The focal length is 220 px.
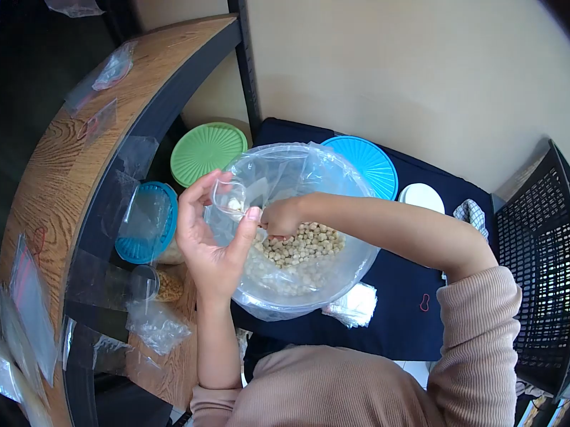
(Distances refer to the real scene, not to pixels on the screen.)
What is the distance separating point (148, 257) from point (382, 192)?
0.565m

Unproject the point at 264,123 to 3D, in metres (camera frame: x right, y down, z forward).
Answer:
(-0.055, -0.237, 0.543)

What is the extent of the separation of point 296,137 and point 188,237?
426 millimetres

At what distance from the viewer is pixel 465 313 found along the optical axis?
0.434 ft

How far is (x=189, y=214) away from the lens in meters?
0.170

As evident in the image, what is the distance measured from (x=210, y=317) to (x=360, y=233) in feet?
0.599

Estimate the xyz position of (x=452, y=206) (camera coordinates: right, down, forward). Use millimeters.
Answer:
(439, -24, 453)

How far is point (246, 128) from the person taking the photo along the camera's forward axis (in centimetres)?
61.4

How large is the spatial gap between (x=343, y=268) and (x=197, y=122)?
667 millimetres

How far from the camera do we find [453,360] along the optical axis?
12.2 centimetres

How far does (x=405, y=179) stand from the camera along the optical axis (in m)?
0.469

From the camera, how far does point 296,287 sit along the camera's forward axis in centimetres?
31.8

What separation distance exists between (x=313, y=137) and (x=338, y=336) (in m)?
0.455

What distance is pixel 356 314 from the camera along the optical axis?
35.9 cm

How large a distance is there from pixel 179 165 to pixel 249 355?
0.509 metres

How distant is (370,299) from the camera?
373 millimetres

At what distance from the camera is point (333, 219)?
0.237m

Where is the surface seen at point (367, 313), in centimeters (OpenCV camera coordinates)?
(15.7, 18.8, 36.3)
